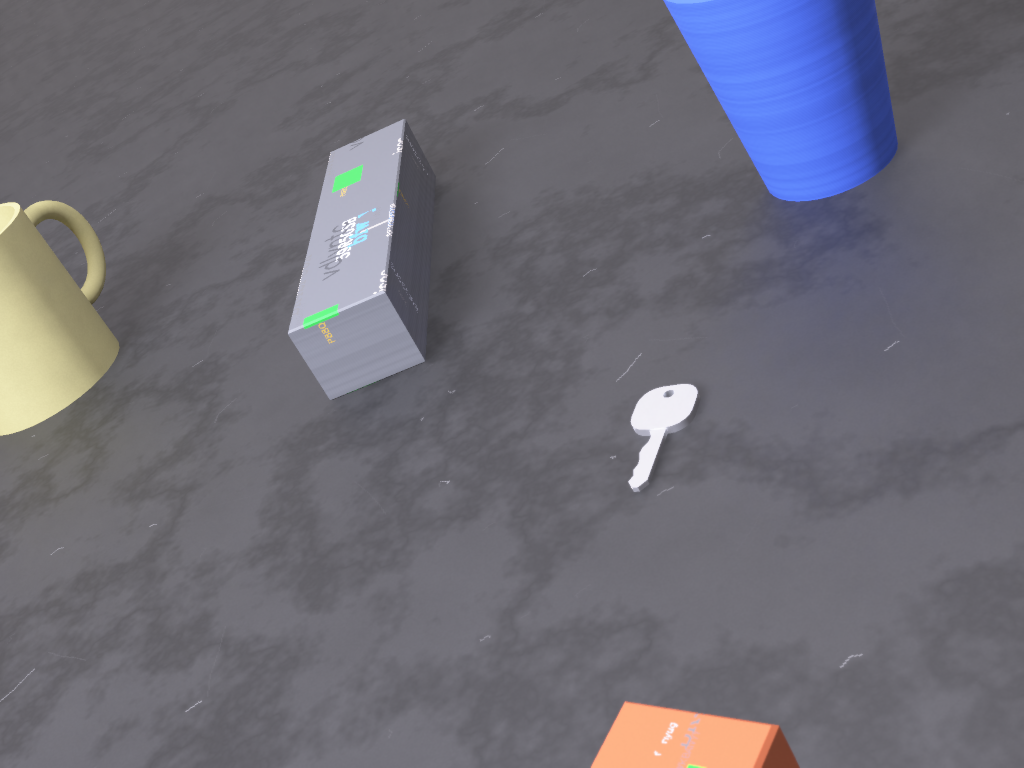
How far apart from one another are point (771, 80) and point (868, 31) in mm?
39

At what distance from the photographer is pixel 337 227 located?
1.931 ft

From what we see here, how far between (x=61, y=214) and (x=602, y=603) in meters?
0.451

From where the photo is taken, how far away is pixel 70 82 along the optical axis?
53.19 inches

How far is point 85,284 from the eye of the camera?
714 mm

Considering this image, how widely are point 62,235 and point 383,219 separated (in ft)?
1.396

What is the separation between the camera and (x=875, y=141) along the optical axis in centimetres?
48.7

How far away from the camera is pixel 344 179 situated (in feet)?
2.085

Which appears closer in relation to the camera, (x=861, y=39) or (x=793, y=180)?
(x=861, y=39)

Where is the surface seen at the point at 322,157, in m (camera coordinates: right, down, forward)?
(-0.116, -0.139, 0.798)

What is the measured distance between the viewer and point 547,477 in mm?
431

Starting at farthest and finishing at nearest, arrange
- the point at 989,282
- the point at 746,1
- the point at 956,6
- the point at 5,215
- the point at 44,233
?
the point at 44,233, the point at 5,215, the point at 956,6, the point at 746,1, the point at 989,282

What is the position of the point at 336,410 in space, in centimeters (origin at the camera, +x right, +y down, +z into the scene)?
(-7.1, 1.1, 53.1)

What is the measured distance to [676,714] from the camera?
21.1 centimetres

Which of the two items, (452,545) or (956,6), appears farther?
(956,6)

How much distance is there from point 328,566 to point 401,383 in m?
0.104

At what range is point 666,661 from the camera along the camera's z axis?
34.2cm
